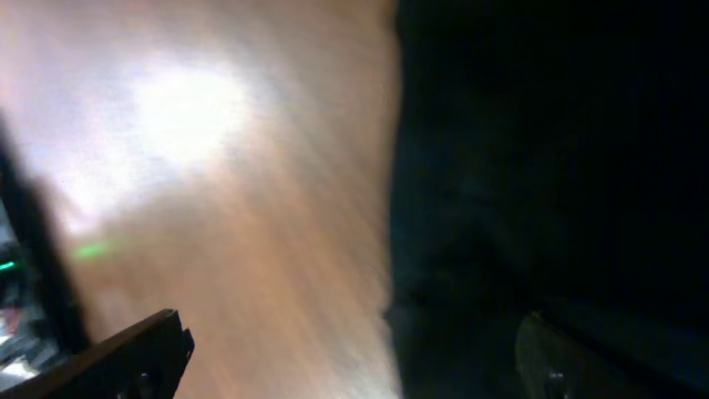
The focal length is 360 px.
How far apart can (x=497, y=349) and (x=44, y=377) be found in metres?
0.20

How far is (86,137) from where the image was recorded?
1.120 feet

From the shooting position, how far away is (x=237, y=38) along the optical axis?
0.26 m

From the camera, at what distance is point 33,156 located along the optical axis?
38.0 centimetres

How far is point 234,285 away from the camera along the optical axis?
11.01 inches

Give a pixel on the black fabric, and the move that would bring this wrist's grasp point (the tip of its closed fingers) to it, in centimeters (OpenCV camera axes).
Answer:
(543, 166), offset (10.1, -5.1, 9.3)

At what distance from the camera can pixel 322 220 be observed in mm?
243

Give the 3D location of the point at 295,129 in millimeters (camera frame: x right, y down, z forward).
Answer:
(-38, -47, 246)

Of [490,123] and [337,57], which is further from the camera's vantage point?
[337,57]

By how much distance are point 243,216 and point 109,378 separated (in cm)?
20.8

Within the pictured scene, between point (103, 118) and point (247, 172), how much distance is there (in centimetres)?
17.4

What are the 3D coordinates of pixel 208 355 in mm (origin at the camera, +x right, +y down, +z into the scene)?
(-118, 130, 297)

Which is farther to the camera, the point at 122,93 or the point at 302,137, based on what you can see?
the point at 122,93

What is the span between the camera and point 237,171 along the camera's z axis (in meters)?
0.27

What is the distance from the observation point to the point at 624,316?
178mm

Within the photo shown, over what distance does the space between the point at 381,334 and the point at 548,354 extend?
0.528 ft

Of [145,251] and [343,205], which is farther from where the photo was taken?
[145,251]

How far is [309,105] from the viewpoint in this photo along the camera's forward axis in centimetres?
24.1
